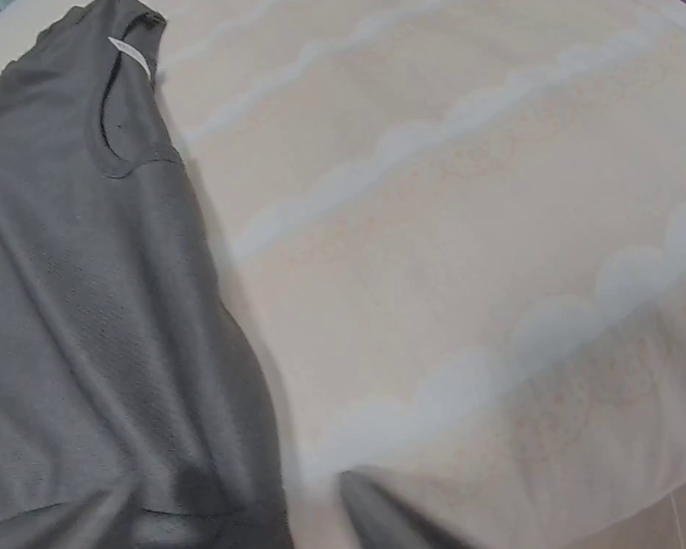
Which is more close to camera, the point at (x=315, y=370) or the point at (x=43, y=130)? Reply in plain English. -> From the camera's viewpoint, the closer of the point at (x=315, y=370) and the point at (x=43, y=130) is the point at (x=315, y=370).
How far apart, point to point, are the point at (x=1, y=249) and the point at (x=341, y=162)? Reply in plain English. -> As the crow flies, the point at (x=1, y=249) to the point at (x=341, y=162) is 198 mm.
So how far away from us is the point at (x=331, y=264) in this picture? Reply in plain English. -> Measured from the camera, the point at (x=331, y=264) is 123 mm away.
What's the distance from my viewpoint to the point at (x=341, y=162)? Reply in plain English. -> From the viewpoint of this photo, the point at (x=341, y=162) is 139 mm away.
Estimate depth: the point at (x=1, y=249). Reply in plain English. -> The point at (x=1, y=249) sits 162 mm from the camera.
